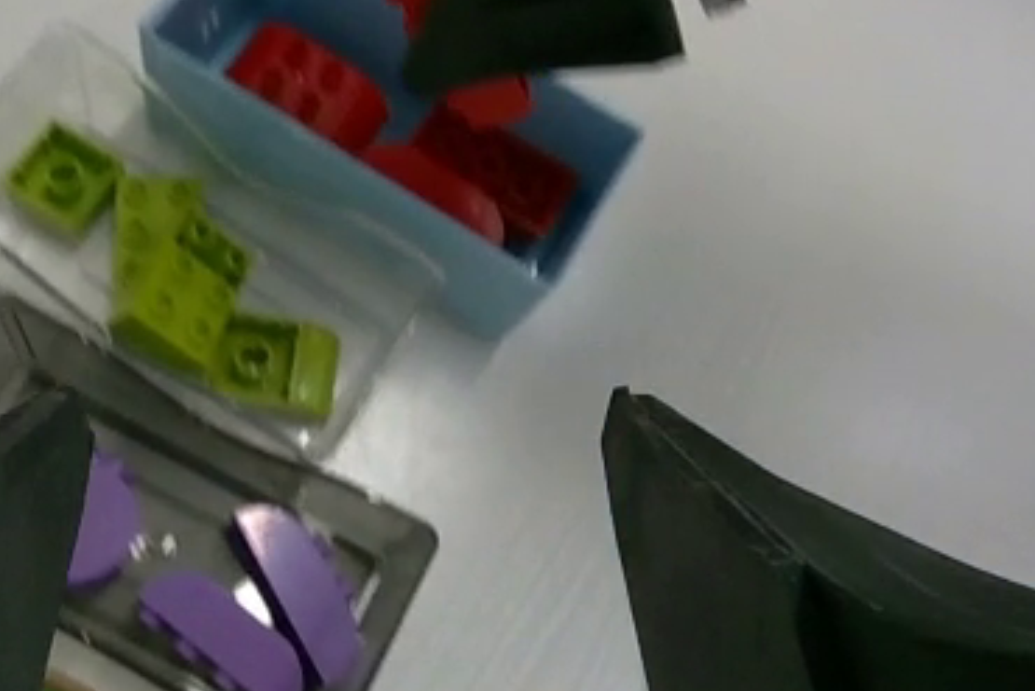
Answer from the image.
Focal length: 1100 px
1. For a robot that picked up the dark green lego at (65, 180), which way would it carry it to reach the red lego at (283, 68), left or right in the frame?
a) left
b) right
b
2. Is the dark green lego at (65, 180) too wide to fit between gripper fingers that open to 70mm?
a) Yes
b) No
b
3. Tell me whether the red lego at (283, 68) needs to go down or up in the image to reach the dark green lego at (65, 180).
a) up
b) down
b
